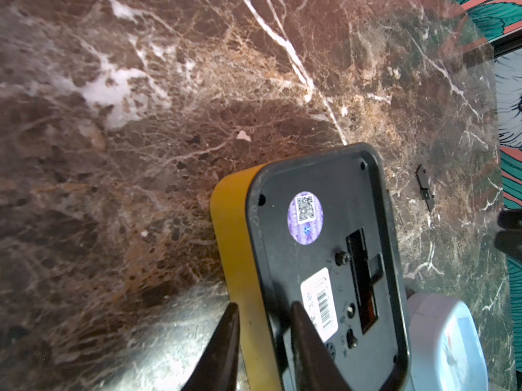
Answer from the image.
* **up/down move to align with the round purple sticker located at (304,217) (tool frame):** 3 centimeters up.
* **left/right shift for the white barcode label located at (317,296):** 3 centimeters to the right.
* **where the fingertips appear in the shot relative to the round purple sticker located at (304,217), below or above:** Below.
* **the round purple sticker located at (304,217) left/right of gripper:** Right.
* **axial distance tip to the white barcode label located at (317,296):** 1 centimeter.
